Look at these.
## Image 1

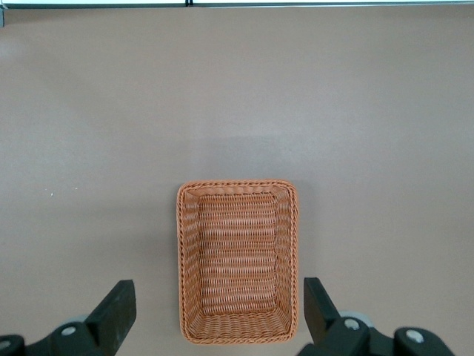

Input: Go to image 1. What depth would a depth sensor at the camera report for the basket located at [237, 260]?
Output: About 641 mm.
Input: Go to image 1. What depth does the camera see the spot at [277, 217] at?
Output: About 634 mm.
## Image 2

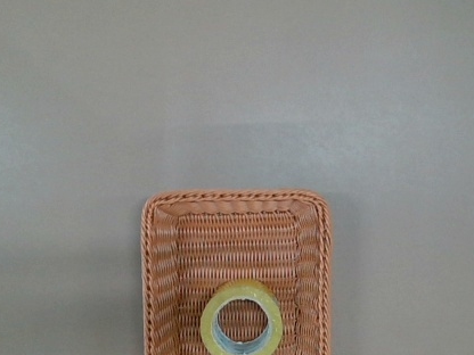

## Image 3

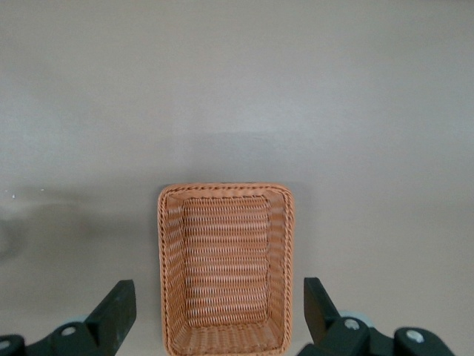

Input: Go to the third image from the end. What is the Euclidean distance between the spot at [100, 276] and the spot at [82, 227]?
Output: About 119 mm.
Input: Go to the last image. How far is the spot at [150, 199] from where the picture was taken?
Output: About 565 mm.
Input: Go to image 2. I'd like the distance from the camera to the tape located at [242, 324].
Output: About 622 mm.
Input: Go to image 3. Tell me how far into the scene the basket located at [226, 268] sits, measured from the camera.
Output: About 585 mm.
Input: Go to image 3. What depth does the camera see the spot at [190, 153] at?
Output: About 559 mm.
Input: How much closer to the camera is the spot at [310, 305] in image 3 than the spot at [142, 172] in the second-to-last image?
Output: 497 mm.
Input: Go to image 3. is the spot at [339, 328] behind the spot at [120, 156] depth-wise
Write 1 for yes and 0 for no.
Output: 0
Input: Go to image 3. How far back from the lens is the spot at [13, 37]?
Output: About 522 mm.
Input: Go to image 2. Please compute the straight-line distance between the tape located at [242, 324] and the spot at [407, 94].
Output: About 404 mm.
